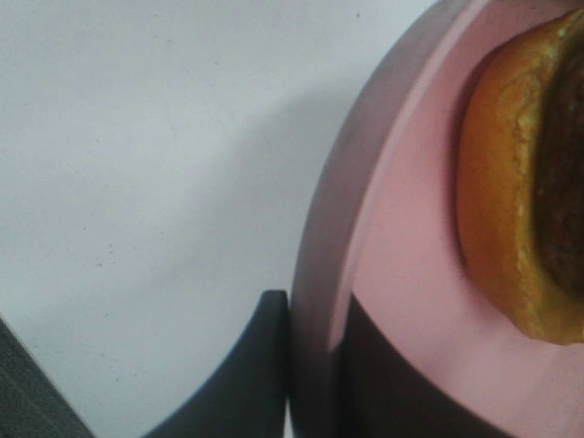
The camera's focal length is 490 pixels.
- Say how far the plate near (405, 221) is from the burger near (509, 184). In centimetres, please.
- 3.1 centimetres.
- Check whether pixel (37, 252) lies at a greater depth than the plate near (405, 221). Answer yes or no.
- Yes.
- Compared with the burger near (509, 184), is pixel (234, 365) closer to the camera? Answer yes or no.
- Yes.
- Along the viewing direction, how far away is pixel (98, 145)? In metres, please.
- 0.201 metres.
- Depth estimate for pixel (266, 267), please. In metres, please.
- 0.265 metres.
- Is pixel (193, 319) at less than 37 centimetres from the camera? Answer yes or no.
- Yes.
